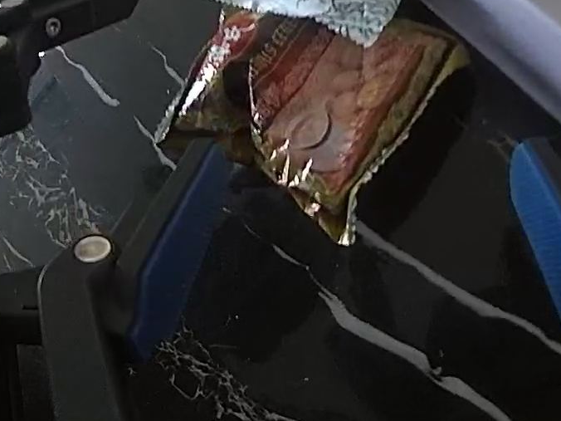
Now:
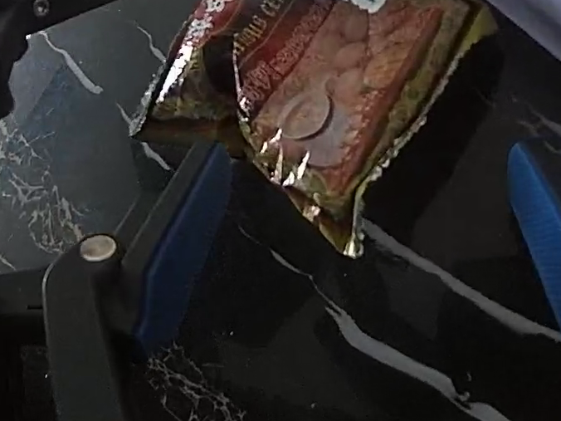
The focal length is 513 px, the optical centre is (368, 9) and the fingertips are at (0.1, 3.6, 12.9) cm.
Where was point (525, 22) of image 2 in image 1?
[495, 57]
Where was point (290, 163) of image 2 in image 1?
[295, 168]
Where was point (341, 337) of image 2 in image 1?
[333, 319]
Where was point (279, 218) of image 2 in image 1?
[279, 216]
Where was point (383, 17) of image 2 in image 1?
[375, 50]
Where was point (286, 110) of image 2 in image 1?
[292, 124]
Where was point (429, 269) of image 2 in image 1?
[407, 261]
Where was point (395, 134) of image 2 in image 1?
[383, 146]
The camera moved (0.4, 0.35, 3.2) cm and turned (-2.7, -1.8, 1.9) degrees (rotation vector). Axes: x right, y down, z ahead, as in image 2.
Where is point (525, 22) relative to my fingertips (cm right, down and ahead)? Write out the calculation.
Match in image 1: (495, 57)
Lens distortion: too large to triangulate
Depth ≈ 17.0 cm
Right of the camera ≈ 5.4 cm
Down from the camera ≈ 0.4 cm
From the fingertips = (right, down, depth) - fingertips = (5.4, 0.4, 17.0) - (0.1, 3.6, 12.9) = (5.3, -3.2, 4.1) cm
Between the fingers? no
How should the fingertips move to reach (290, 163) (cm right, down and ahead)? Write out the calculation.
Match in image 1: (295, 168)
Lens distortion: small
With the camera's turn undone = (295, 168) rotated by (2.7, 1.8, -1.9) degrees = (317, 143)
Disparity in x = 317 - 290 = 27 px
Pixels from centre = 317 - 368 = -51 px
Depth = (focal length * move right - pixels from centre * move ahead) / disparity = (513 * 0.4 - (-51) * 3.2) / 27 = (205.2 - (-163.2)) / 27 = 368.4 / 27 = 13.6 cm
Right of the camera ≈ -2.2 cm
Down from the camera ≈ 4.3 cm
From the fingertips = (right, down, depth) - fingertips = (-2.2, 4.3, 13.6) - (0.1, 3.6, 12.9) = (-2.3, 0.7, 0.7) cm
Between the fingers? maybe
